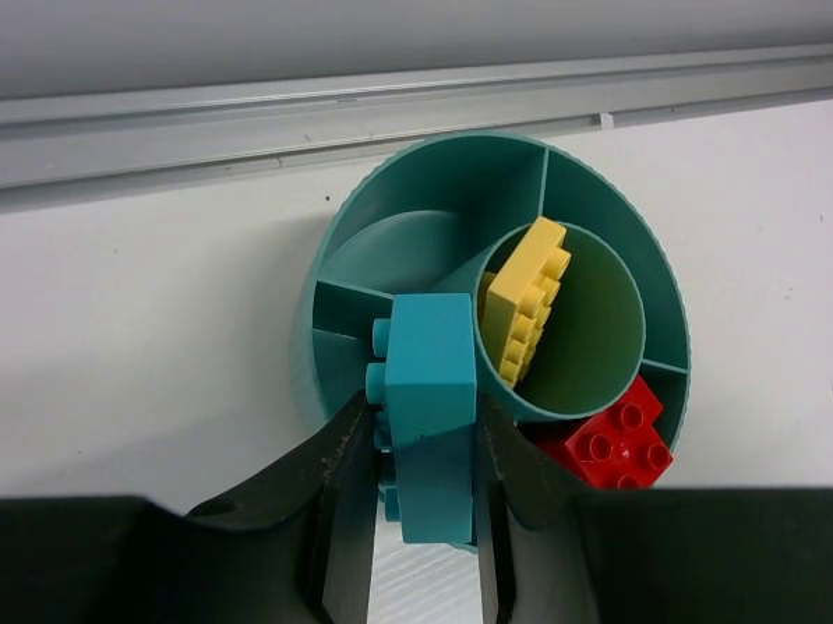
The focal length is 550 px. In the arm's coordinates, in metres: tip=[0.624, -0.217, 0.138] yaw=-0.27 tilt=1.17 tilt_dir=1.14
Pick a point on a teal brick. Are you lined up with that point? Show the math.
Teal brick: pixel (429, 366)
Going straight down, the gripper lands at: (426, 403)
Error right in the image ~ -0.009 m
Error up in the image ~ 0.004 m
Image right, in the arm's axes = (cos(yaw), sin(yaw)) = (cos(-0.27), sin(-0.27)) = (0.964, -0.267)
Image up, in the arm's axes = (-sin(yaw), cos(yaw)) = (0.267, 0.964)
Move = error right * image right + error up * image up = -0.009 * (0.964, -0.267) + 0.004 * (0.267, 0.964) = (-0.008, 0.006) m
Goal = tip + move = (0.624, -0.217) + (-0.008, 0.006) = (0.616, -0.211) m
Length of the move = sqrt((-0.008)**2 + 0.006**2) = 0.010 m
Lined up (within 0.02 m)? 0.010 < 0.02, so yes
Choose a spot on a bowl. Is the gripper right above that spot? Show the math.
Bowl: pixel (447, 175)
Going straight down, the gripper lands at: (426, 403)
Error right in the image ~ 0.022 m
Error up in the image ~ 0.100 m
Image right, in the arm's axes = (cos(yaw), sin(yaw)) = (cos(-0.27), sin(-0.27)) = (0.964, -0.267)
Image up, in the arm's axes = (-sin(yaw), cos(yaw)) = (0.267, 0.964)
Move = error right * image right + error up * image up = 0.022 * (0.964, -0.267) + 0.100 * (0.267, 0.964) = (0.048, 0.091) m
Goal = tip + move = (0.624, -0.217) + (0.048, 0.091) = (0.672, -0.126) m
Length of the move = sqrt(0.048**2 + 0.091**2) = 0.103 m
Lined up (within 0.02 m)? 0.103 >= 0.02, so no
